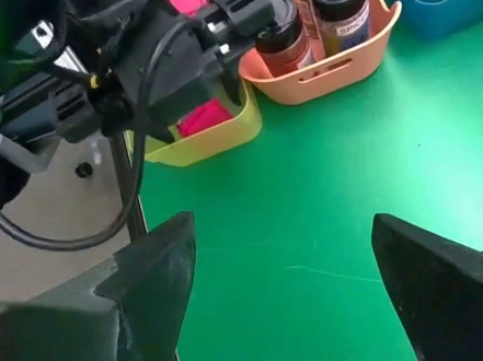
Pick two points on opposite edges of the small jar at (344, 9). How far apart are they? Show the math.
True size ~ 4.1 cm
Endpoints: (315, 12), (368, 8)
Apparent size = sqrt((368 - 315)**2 + (12 - 8)**2) = 53 px
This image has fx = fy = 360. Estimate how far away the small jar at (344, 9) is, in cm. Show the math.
Depth = focal length * true size / apparent size = 360 * 4.1 / 53 = 27.8 cm
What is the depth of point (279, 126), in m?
0.369
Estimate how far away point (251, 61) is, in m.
0.333
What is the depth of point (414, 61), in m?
0.340
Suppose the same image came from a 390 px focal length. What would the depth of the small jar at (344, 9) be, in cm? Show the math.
Depth = focal length * true size / apparent size = 390 * 4.1 / 53 = 30.2 cm
